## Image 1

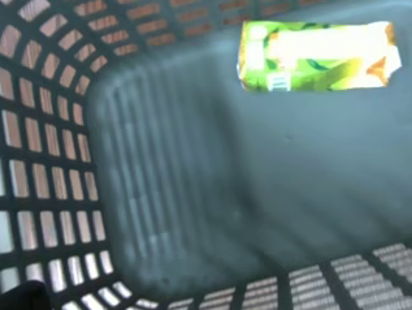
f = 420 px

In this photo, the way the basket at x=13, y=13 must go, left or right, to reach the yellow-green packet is right.
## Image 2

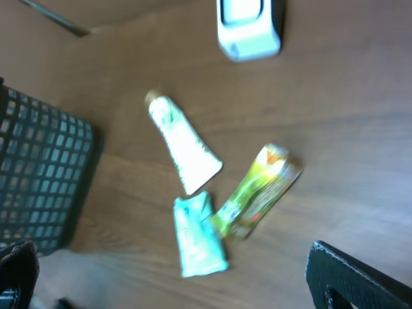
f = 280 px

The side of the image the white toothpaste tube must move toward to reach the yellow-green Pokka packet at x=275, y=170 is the right.
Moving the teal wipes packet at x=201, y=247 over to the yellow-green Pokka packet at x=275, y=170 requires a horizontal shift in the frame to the right.
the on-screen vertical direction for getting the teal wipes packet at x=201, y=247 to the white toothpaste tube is up
